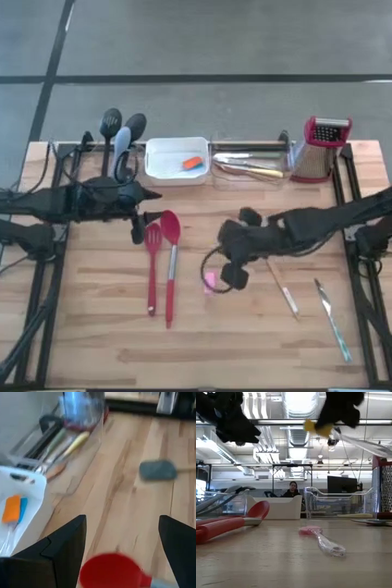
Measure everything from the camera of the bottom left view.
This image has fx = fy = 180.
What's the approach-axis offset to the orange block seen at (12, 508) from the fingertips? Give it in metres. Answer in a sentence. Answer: Only counting the approach direction, the orange block seen at (12, 508) is forward of the fingertip plane by 0.215 metres.
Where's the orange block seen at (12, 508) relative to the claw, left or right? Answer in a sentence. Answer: Relative to my fingers, the orange block seen at (12, 508) is on my left.
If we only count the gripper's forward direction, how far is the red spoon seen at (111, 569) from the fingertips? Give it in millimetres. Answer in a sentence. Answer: The fingertips would come level with the red spoon seen at (111, 569) after a forward move of 102 millimetres.
